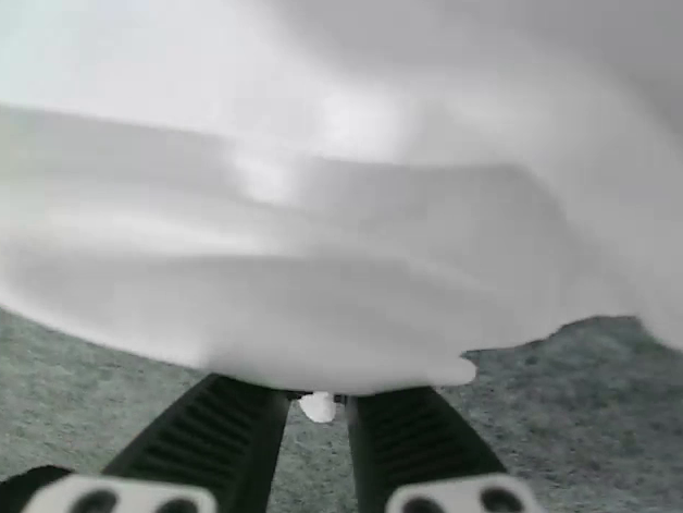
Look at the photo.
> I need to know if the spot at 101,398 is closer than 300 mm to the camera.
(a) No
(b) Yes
(b) Yes
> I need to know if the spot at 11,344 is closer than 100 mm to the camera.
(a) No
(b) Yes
(a) No
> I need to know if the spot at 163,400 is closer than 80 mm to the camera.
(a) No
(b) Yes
(a) No
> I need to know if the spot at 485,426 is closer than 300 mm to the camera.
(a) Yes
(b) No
(a) Yes
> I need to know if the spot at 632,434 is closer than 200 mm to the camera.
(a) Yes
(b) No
(a) Yes
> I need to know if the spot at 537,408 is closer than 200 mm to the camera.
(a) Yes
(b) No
(a) Yes
